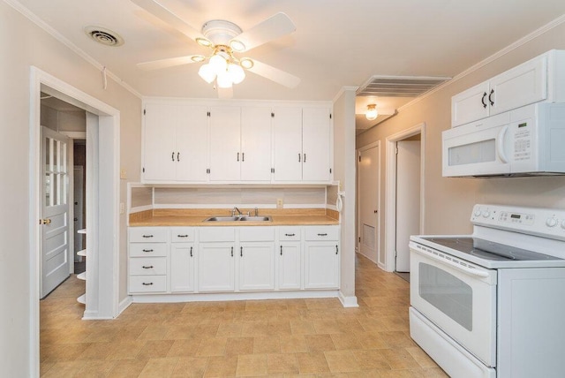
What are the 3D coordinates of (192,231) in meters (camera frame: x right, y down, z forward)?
(-1.00, 0.47, 2.97)

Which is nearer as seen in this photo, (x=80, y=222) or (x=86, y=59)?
(x=86, y=59)

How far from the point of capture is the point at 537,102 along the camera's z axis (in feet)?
5.07

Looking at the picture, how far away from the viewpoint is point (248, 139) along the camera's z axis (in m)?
3.30

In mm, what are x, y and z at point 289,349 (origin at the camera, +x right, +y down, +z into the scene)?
(53, 1287, 2160)

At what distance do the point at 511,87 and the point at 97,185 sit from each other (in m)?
3.45

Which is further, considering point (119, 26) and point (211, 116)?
point (211, 116)

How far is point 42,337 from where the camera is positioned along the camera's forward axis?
2.29m

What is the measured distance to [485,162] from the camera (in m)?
1.83

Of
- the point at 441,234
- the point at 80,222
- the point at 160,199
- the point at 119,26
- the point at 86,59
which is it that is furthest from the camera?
the point at 80,222

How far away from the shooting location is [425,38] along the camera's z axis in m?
1.94

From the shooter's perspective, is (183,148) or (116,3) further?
(183,148)

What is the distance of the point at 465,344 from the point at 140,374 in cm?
214

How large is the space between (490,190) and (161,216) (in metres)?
3.56

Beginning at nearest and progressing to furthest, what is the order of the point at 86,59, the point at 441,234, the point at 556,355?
the point at 556,355 < the point at 86,59 < the point at 441,234

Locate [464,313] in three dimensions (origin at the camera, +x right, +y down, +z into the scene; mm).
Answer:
(1123, 764, 1657)

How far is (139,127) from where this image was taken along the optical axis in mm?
3139

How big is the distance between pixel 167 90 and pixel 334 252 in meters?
2.62

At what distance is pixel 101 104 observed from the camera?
242 centimetres

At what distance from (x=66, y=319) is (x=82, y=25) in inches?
103

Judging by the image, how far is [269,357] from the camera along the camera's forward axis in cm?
206

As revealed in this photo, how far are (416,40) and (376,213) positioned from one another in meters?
2.90

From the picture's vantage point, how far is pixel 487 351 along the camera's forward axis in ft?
4.86
